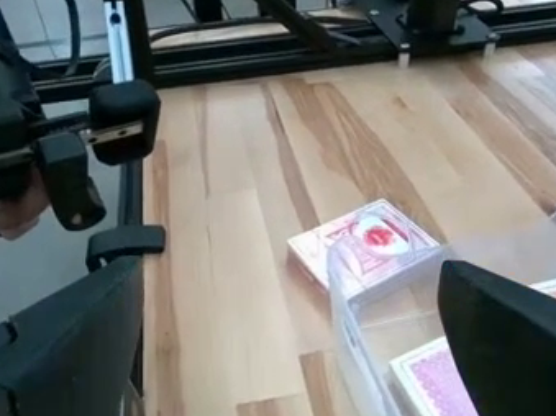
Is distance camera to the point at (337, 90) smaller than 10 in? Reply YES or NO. NO
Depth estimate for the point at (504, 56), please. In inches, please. 25.5 in
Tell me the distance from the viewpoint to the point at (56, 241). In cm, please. 166.5 cm
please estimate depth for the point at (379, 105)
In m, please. 0.570 m
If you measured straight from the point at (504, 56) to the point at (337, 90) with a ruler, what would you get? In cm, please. 21.6 cm
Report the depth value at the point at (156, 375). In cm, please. 33.3 cm
